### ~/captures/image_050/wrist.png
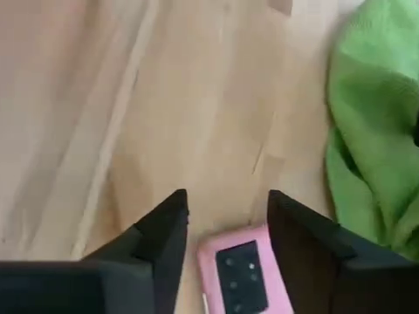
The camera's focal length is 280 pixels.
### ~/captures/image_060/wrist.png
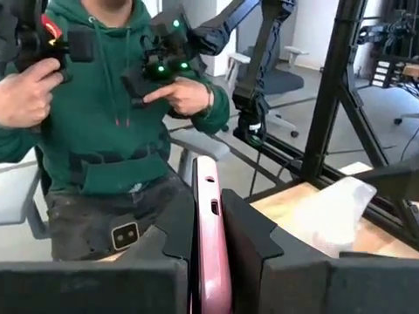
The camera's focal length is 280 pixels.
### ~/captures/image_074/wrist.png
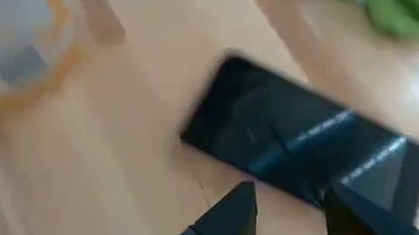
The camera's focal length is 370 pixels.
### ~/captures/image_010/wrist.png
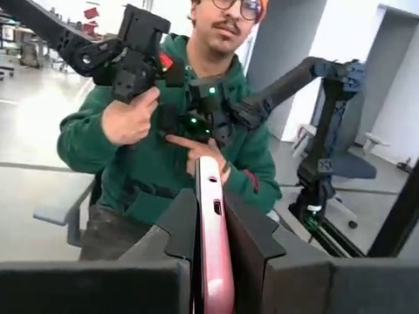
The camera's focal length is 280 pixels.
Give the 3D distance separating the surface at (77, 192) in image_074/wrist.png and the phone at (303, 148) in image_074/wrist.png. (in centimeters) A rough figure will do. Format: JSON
{"result_cm": 12}
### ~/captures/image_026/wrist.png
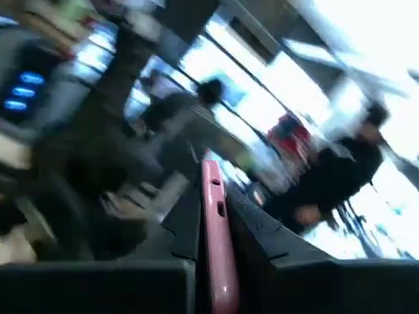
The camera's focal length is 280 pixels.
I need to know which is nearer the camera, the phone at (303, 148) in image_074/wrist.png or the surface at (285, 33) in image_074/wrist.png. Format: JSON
{"result": "phone at (303, 148) in image_074/wrist.png"}
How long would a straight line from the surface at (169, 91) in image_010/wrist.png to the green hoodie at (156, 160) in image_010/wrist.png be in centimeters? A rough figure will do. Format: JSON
{"result_cm": 19}
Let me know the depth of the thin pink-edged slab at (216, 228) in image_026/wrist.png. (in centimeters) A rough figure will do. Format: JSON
{"result_cm": 8}
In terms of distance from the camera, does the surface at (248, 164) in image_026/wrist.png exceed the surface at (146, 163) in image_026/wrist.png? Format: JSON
{"result": true}
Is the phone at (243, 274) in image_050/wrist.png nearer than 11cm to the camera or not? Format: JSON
{"result": false}
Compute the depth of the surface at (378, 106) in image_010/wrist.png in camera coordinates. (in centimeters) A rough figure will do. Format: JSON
{"result_cm": 476}
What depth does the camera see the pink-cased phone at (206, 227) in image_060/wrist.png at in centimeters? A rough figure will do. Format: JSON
{"result_cm": 8}
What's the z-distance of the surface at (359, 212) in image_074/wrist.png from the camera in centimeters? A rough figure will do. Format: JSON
{"result_cm": 8}
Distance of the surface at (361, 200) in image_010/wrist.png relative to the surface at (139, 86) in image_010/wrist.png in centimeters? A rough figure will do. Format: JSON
{"result_cm": 349}
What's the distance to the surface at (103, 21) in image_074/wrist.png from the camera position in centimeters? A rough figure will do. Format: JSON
{"result_cm": 23}
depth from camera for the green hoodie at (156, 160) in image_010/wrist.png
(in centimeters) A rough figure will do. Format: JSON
{"result_cm": 74}
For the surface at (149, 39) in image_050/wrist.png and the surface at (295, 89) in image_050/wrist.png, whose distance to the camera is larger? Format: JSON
{"result": "surface at (295, 89) in image_050/wrist.png"}
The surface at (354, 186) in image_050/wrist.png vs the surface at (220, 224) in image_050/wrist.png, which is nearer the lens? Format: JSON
{"result": "surface at (220, 224) in image_050/wrist.png"}
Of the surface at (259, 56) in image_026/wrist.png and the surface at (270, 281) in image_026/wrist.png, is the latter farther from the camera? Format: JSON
{"result": false}
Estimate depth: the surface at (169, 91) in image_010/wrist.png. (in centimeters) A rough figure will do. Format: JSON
{"result_cm": 67}
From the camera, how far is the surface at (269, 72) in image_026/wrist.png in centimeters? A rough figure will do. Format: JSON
{"result_cm": 307}
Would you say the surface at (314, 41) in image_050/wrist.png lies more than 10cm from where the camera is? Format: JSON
{"result": true}
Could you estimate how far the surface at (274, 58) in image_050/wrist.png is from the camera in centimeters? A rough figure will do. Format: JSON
{"result_cm": 20}
